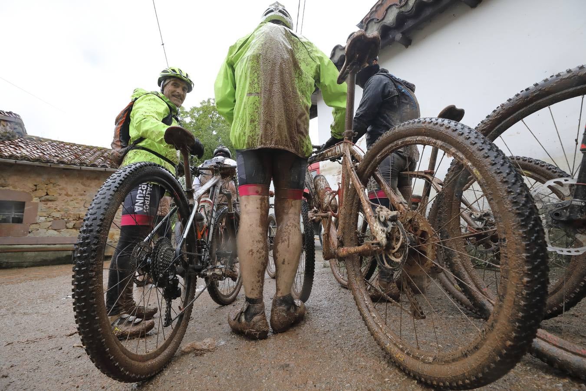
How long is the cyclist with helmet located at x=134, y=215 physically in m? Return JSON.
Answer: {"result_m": 1.54}
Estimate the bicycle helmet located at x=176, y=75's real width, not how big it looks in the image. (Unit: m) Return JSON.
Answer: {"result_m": 0.18}
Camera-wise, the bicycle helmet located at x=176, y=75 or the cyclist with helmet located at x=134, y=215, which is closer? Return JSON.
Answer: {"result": "cyclist with helmet"}
